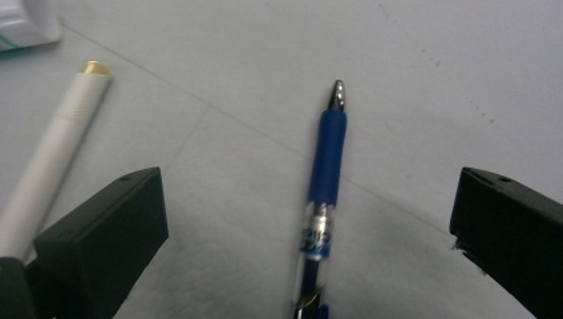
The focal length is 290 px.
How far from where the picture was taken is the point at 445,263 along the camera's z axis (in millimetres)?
115

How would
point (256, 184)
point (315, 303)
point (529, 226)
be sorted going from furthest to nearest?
point (256, 184)
point (315, 303)
point (529, 226)

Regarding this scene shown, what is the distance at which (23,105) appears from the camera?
0.433 ft

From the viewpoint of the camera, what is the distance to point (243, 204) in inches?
4.75

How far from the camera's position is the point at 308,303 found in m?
0.10

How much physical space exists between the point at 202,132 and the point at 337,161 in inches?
2.38

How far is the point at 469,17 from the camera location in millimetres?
142

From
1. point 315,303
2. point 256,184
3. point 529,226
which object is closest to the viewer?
point 529,226

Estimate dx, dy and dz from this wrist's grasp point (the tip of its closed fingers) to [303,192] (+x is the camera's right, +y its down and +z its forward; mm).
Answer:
(1, 5, 9)

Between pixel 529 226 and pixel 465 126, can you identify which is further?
pixel 465 126

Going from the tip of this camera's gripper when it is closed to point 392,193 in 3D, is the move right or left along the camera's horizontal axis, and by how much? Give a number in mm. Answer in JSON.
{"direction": "right", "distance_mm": 38}

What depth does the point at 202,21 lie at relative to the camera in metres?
0.14

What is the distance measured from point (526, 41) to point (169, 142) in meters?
0.17

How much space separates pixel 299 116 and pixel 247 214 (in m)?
0.05

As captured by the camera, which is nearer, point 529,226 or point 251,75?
point 529,226

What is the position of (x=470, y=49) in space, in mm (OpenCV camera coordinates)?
(91, -53, 137)

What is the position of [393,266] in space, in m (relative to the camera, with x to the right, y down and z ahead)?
(0.045, 0.042, 0.115)

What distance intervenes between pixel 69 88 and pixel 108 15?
0.05 metres

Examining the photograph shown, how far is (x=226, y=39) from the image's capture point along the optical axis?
13.9 cm

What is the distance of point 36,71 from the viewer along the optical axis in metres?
0.14

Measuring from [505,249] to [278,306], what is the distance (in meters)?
0.08

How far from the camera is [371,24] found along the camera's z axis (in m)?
0.14

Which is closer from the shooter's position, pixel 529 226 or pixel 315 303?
pixel 529 226

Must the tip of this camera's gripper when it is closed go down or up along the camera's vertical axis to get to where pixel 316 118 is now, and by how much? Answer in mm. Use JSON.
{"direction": "up", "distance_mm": 27}

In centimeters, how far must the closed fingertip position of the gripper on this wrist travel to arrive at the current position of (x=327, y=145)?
1.8

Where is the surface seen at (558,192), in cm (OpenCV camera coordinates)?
(11.8, 1.4, 12.1)

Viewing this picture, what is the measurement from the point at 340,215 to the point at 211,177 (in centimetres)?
5.7
